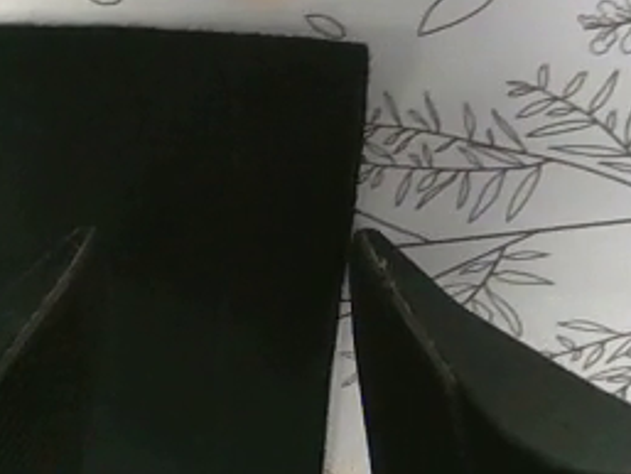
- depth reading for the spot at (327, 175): 14.8 cm
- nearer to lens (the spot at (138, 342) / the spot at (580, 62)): the spot at (580, 62)
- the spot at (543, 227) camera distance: 14.8 cm
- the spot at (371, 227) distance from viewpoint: 15.2 cm
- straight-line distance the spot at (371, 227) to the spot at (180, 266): 3.2 cm
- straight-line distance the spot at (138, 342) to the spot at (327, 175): 4.7 cm
